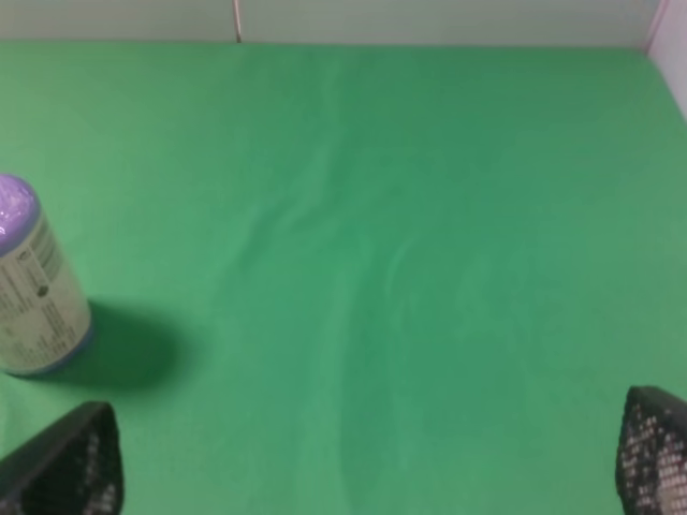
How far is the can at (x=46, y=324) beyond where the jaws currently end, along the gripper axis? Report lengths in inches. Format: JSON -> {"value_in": 9.0}
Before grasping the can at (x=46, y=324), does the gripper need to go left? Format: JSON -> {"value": true}
